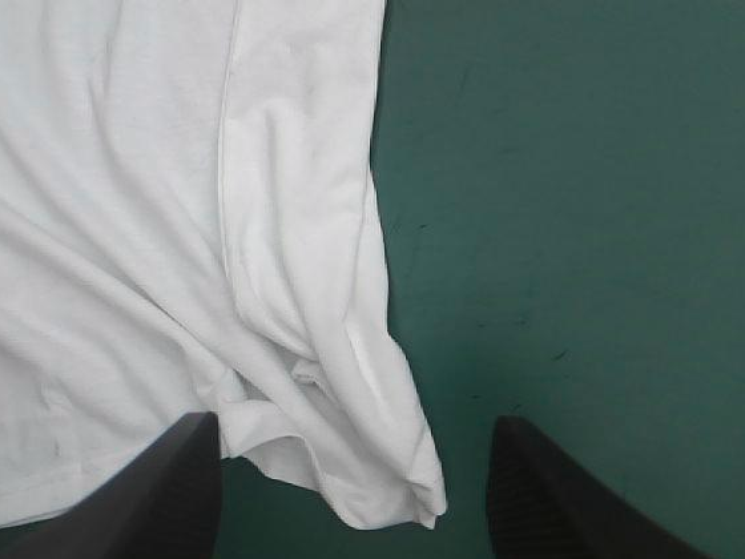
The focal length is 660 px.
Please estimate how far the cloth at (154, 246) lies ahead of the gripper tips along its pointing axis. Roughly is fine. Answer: 9 inches
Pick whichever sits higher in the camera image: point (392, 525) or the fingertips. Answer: The fingertips
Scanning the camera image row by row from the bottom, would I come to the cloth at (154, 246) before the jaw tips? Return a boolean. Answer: False
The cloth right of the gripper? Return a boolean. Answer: False
